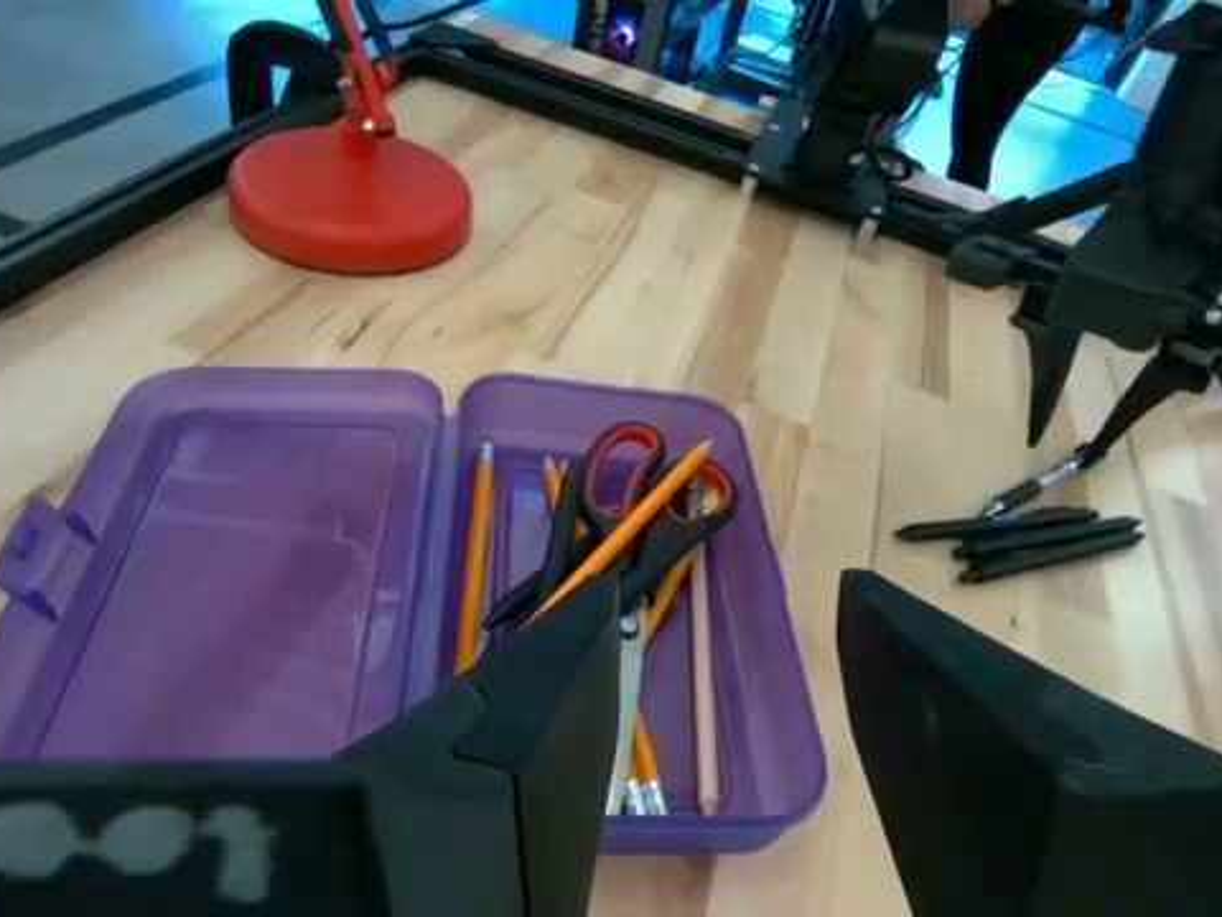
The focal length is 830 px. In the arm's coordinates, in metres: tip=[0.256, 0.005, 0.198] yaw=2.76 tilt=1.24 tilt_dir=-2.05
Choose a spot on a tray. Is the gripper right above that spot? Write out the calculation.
Tray: pixel (749, 739)
Going straight down, the gripper lands: below the picture
Gap right in the picture ≈ 0.077 m
Gap up in the picture ≈ 0.107 m
Picture right, in the arm's axes = (cos(yaw), sin(yaw)) = (cos(2.76), sin(2.76)) = (-0.928, 0.372)
Picture up, in the arm's axes = (-sin(yaw), cos(yaw)) = (-0.372, -0.928)
Move = gap right × picture right + gap up × picture up = 0.077 × (-0.928, 0.372) + 0.107 × (-0.372, -0.928) = (-0.111, -0.071) m
Goal = tip + move = (0.256, 0.005) + (-0.111, -0.071) = (0.145, -0.066) m
Length of the move = √((-0.111)² + (-0.071)²) = 0.132 m
Lined up (within 0.02 m)? 0.132 ≥ 0.02, so no
